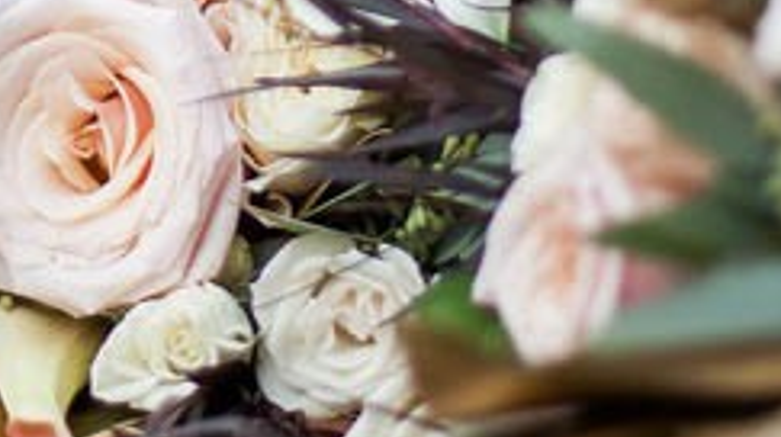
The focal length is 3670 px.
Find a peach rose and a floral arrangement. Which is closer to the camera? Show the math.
Peach rose: pixel (592, 184), depth ≈ 69.9 cm
Floral arrangement: pixel (62, 146), depth ≈ 81.0 cm
Depths: 69.9 < 81.0
Closer to the camera: peach rose
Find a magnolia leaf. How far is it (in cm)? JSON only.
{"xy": [637, 374], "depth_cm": 67.4}
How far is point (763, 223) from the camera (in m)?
0.683
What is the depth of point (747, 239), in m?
0.681
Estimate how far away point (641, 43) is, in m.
0.692
